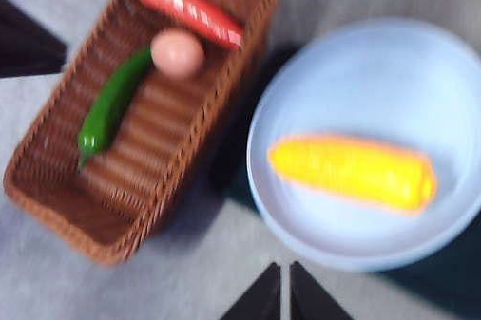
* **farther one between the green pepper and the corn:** The green pepper
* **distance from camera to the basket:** 43.6 centimeters
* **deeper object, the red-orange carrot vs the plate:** The red-orange carrot
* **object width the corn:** 4.6 centimeters
